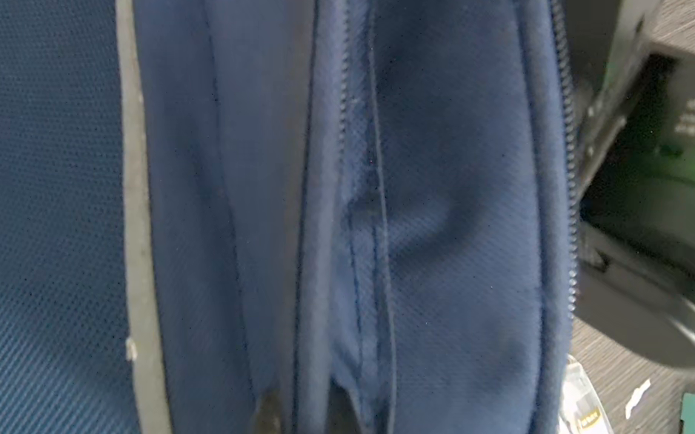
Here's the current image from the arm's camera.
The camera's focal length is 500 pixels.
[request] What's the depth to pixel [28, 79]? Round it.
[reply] around 14 cm
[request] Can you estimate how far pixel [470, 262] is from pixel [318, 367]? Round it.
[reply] around 4 cm
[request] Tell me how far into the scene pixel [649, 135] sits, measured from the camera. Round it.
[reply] around 14 cm
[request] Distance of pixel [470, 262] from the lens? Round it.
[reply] around 10 cm
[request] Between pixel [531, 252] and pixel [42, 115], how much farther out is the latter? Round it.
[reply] around 4 cm
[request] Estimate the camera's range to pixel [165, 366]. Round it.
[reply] around 11 cm
